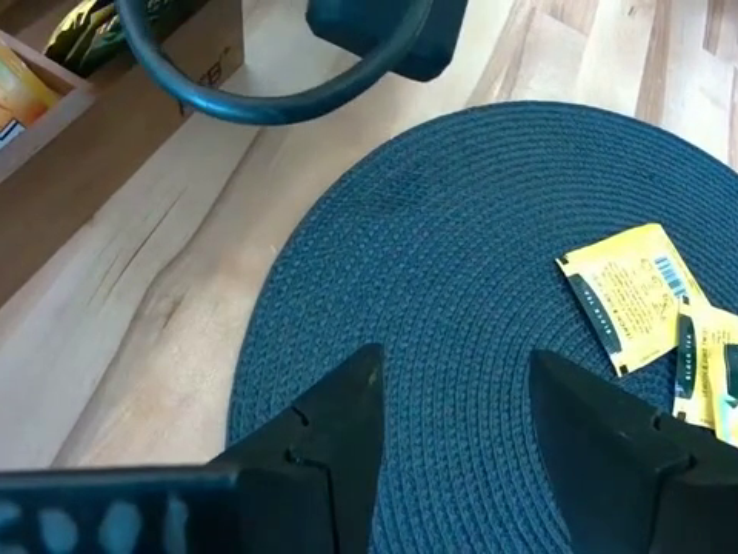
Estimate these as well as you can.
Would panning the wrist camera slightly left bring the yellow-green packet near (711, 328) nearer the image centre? no
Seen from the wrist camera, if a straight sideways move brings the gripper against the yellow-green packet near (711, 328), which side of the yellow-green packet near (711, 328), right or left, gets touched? left
